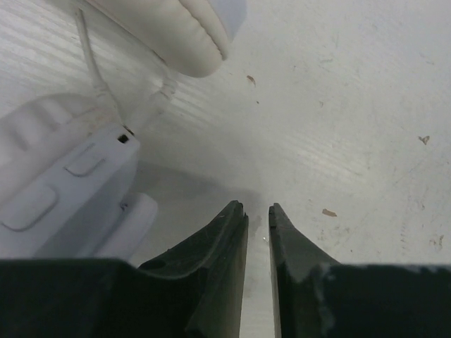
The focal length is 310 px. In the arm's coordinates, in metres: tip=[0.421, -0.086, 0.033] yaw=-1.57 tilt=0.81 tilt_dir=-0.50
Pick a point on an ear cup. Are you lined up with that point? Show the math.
Ear cup: pixel (20, 144)
Spot straight below the gripper: (240, 196)
Gap right in the picture ~ -0.078 m
Gap up in the picture ~ 0.039 m
Picture right, in the arm's axes = (cos(yaw), sin(yaw)) = (cos(-1.57), sin(-1.57)) = (0.001, -1.000)
Picture up, in the arm's axes = (-sin(yaw), cos(yaw)) = (1.000, 0.001)
Move = gap right * picture right + gap up * picture up = -0.078 * (0.001, -1.000) + 0.039 * (1.000, 0.001) = (0.039, 0.078) m
Target = tip + move = (0.421, -0.086) + (0.039, 0.078) = (0.460, -0.008) m
Distance to move = sqrt(0.039**2 + 0.078**2) = 0.087 m
Lined up (within 0.02 m)? 0.087 >= 0.02, so no
